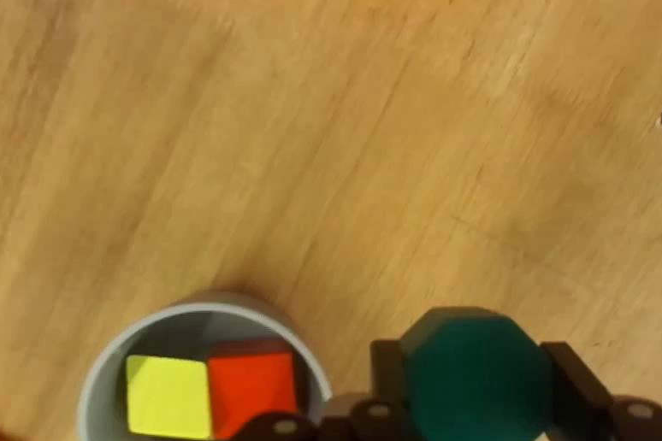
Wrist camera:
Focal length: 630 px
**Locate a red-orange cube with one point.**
(252, 386)

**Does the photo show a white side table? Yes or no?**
No

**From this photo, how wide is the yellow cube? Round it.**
About 3 centimeters

